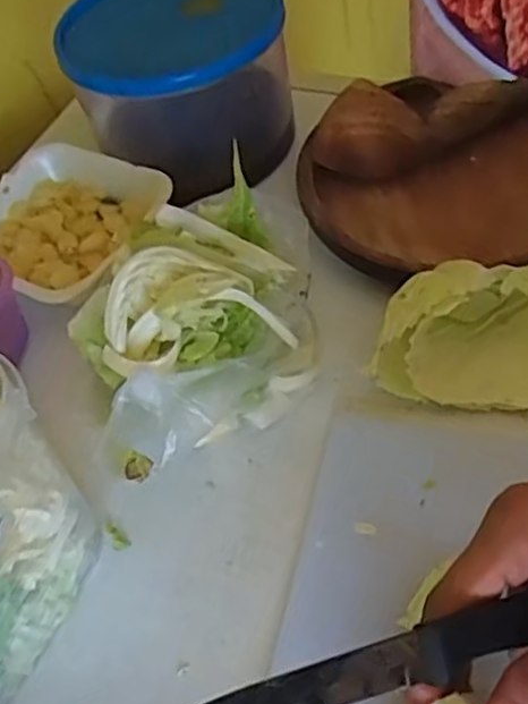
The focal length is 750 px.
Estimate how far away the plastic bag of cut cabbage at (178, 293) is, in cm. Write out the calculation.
Endpoints: (162, 207), (259, 428)
True size ≈ 13.1 cm
Apparent size = √((259 - 162)² + (428 - 207)²) = 241 px
Distance from the camera = focal length × true size / apparent size = 750 × 13.1 / 241 = 40.8 cm
